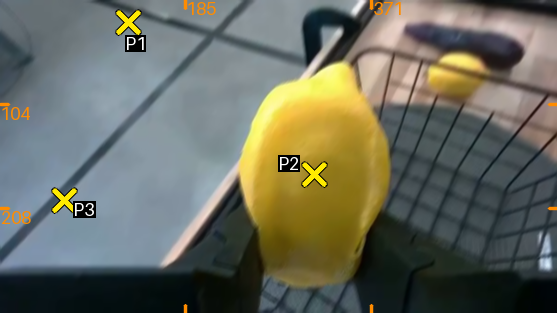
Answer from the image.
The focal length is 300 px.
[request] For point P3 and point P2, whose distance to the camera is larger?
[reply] point P3
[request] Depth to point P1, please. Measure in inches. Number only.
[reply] 89.7
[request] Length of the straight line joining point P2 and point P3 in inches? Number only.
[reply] 71.5
